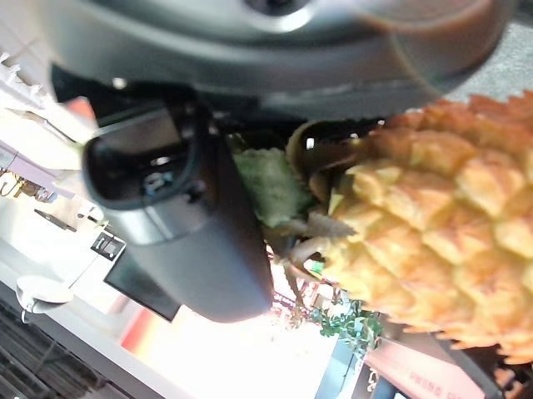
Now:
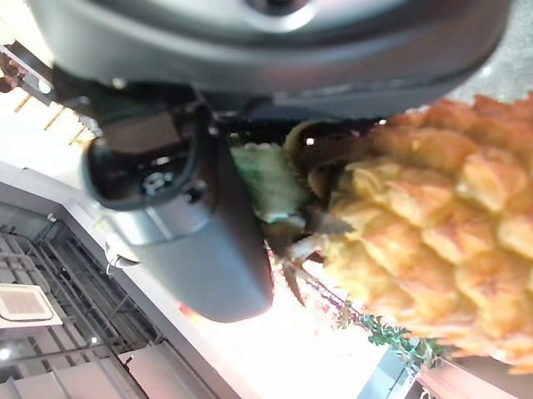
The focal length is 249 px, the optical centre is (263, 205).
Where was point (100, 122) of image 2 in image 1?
on the gripper
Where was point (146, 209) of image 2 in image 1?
moved
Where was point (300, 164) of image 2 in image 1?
moved
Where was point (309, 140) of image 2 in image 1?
moved
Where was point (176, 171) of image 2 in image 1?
on the gripper
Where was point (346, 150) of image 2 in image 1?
moved
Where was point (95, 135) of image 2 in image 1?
on the gripper
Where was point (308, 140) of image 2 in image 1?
moved
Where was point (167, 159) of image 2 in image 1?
on the gripper
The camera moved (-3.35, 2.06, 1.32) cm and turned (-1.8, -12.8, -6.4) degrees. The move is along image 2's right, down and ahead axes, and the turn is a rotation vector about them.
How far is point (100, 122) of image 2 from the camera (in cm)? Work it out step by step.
Match in image 1: it moves with the camera, so can't triangulate
Estimated depth ~ 5.5 cm
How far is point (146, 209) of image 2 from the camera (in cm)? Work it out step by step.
Match in image 1: it moved, so can't triangulate
Estimated depth ~ 5.5 cm
